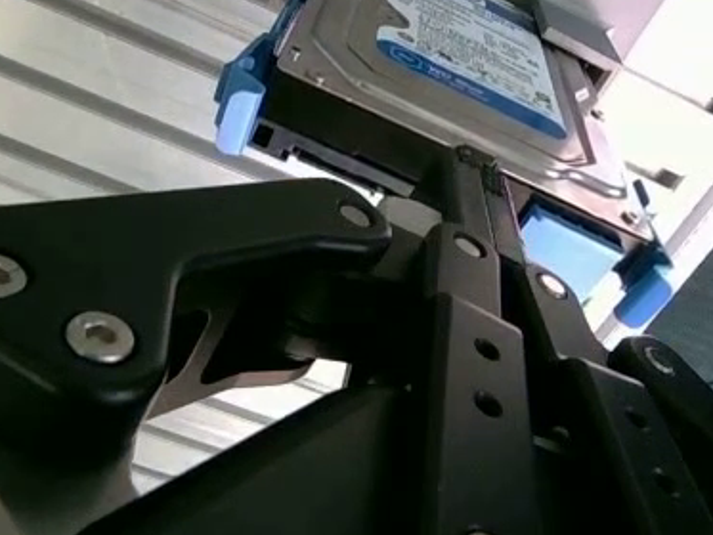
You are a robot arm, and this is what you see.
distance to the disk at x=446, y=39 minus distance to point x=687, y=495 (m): 0.140
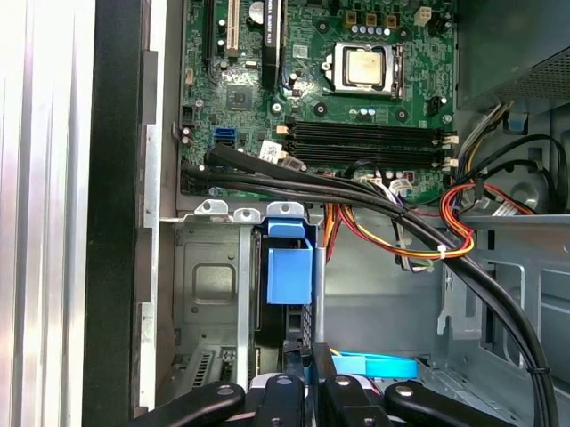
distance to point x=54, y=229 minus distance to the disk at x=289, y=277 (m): 0.140
